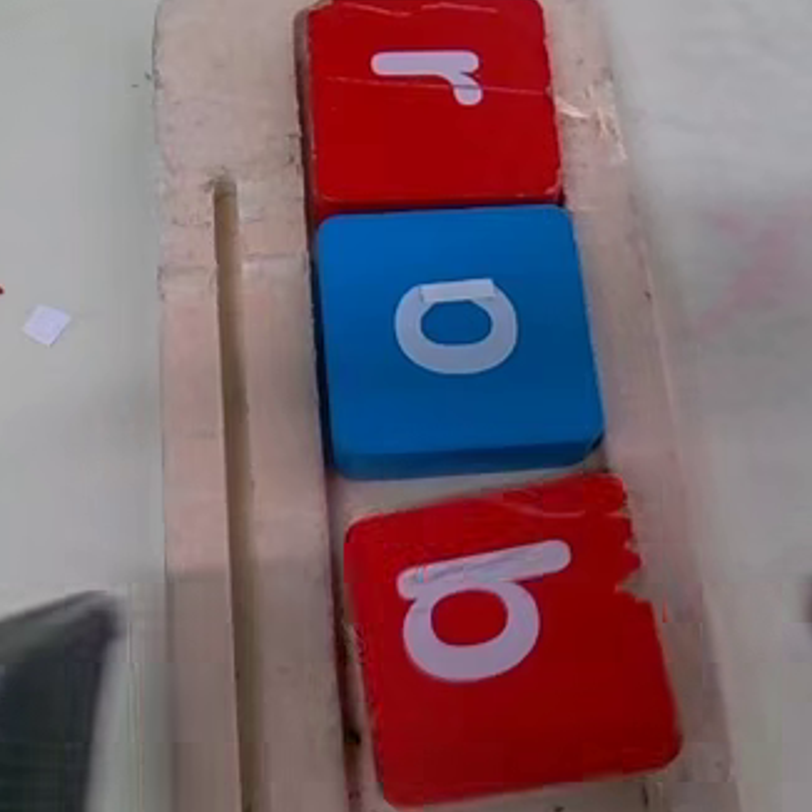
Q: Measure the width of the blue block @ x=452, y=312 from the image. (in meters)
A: About 0.031 meters across.
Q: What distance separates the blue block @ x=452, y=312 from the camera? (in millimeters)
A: 114 millimeters, roughly.
